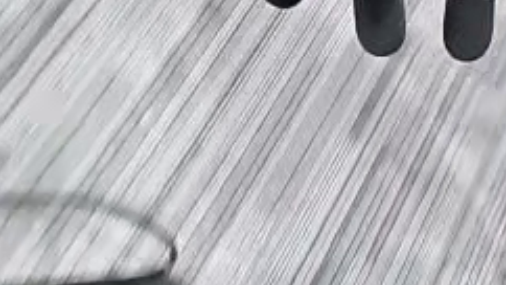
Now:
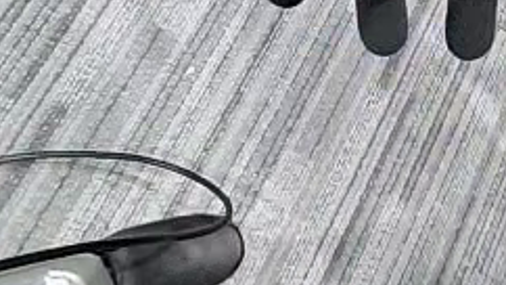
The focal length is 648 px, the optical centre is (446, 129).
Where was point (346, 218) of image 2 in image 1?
[306, 280]
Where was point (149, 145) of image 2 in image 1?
[96, 196]
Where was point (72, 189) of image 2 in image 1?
[8, 242]
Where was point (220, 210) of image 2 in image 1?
[168, 266]
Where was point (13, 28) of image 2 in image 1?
out of view
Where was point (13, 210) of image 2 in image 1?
out of view
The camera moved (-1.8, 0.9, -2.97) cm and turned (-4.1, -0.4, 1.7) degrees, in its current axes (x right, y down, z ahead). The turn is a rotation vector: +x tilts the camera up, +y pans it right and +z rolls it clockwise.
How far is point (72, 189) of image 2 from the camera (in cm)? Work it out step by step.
Match in image 1: (8, 242)
Lens distortion: small
With the camera's turn undone = (8, 242) rotated by (4.1, 0.4, -1.7) degrees = (22, 207)
Shift in x = 22 − 72 = -50 px
Pixels from centre = 22 − 446 = -424 px
Depth = (focal length × move right − pixels from centre × move ahead) ÷ shift = (648 × (-1.8) − (-424) × (-2.97)) ÷ (-50) = (-1166.4 − 1259.28) ÷ (-50) = -2425.68 ÷ (-50) = 48.5 cm
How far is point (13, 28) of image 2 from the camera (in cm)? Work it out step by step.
Match in image 1: out of view, so can't triangulate
Depth ≈ 48.6 cm
